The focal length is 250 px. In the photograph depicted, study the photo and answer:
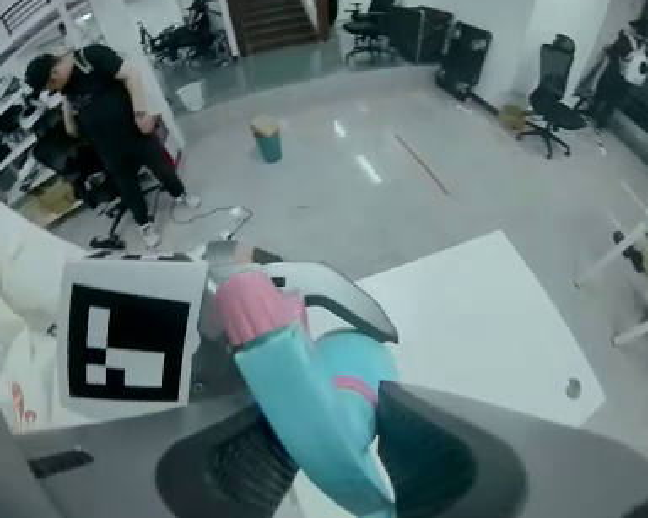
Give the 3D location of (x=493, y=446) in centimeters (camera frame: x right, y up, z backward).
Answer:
(4.4, -5.0, -5.0)

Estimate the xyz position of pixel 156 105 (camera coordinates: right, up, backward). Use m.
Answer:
(-1.779, 1.597, -2.199)

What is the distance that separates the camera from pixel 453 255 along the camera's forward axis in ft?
2.288

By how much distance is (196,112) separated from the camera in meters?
2.648

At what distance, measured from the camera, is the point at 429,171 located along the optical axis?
2044 millimetres

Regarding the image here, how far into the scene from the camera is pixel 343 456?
6.1 cm

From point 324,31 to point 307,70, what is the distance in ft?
4.782

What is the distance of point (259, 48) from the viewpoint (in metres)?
3.682

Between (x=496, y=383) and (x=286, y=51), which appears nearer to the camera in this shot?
(x=496, y=383)

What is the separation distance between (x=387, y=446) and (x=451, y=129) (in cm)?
305.1

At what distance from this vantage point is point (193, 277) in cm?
11.2

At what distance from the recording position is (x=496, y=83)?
2.323 meters

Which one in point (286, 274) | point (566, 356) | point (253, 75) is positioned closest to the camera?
point (286, 274)

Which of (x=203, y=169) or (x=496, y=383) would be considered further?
(x=203, y=169)

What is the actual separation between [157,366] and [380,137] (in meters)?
2.664

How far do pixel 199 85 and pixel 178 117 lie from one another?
45.8 centimetres

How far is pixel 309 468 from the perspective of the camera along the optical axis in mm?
64
